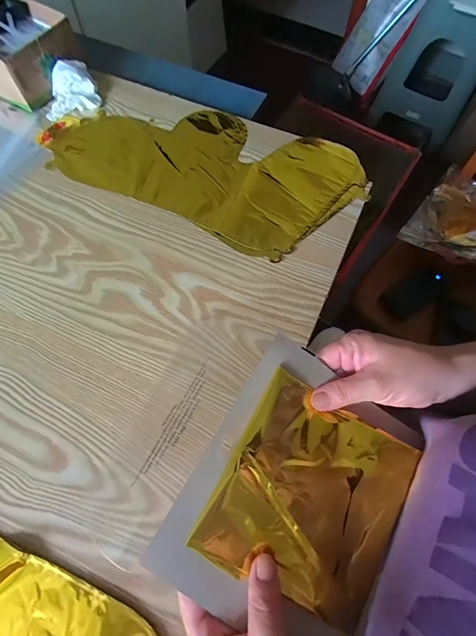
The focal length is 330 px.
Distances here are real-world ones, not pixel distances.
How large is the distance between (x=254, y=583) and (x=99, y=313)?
28.8 centimetres

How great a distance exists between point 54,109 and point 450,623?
0.682m

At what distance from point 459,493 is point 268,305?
23.5 centimetres

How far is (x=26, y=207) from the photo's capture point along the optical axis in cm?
42.7

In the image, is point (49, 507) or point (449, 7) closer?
point (49, 507)

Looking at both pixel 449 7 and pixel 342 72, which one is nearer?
pixel 449 7

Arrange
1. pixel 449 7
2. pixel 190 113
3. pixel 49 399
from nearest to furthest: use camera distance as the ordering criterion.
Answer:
pixel 49 399
pixel 190 113
pixel 449 7

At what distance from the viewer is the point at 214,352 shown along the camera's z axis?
0.349 m

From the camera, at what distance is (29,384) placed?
33.7 cm

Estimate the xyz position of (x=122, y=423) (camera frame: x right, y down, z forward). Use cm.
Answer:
(-11.4, 10.3, 32.1)

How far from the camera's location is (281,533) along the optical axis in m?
0.234

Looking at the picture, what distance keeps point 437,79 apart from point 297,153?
4.774 feet

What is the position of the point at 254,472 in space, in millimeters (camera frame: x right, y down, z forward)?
(12, 113, 241)

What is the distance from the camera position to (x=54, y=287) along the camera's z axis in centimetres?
38.0

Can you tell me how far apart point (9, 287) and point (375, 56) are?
189.6 cm

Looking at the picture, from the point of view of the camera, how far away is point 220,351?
0.350 metres

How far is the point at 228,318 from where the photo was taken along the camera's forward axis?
36.5 cm

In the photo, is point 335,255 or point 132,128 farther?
point 132,128

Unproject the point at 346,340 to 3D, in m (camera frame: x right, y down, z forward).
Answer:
(0.095, 0.020, 0.289)

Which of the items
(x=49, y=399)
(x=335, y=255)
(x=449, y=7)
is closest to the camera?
(x=49, y=399)

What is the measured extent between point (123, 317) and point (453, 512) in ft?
1.073

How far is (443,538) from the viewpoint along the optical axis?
7.20 inches

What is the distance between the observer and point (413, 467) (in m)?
0.269
